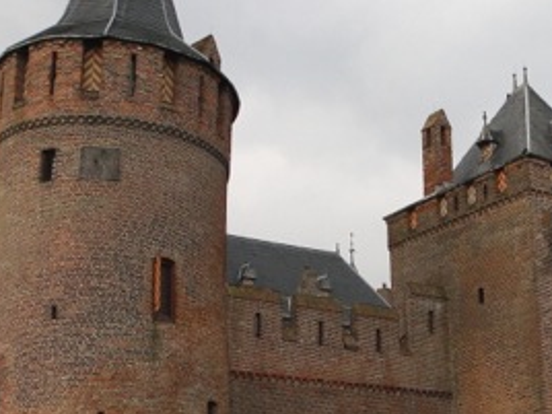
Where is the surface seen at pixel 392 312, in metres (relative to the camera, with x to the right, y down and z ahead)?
(2.69, 2.43, 23.52)

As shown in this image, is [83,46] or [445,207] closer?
[83,46]

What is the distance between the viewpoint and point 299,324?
72.4ft

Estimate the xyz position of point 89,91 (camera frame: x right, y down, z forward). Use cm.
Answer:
(-347, -214, 1959)

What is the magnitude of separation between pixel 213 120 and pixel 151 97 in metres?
1.53

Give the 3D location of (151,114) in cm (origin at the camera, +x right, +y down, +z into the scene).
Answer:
(-233, -174, 1965)

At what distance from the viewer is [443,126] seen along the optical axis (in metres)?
27.0

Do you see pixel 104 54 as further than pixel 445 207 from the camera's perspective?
No

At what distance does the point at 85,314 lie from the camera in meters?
18.2

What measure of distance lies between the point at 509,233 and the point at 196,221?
7316 mm

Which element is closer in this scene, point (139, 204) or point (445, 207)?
point (139, 204)

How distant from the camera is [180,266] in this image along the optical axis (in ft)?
63.1

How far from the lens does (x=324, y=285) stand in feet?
82.7

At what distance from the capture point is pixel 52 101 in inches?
775

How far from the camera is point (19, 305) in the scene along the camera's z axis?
61.1 feet

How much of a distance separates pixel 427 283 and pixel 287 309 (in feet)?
14.1

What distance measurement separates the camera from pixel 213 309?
1970 centimetres

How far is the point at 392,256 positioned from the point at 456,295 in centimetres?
294

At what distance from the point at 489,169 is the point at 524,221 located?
2.10m

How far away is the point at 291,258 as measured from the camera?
26.5 m

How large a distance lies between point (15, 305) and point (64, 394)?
2.05 meters
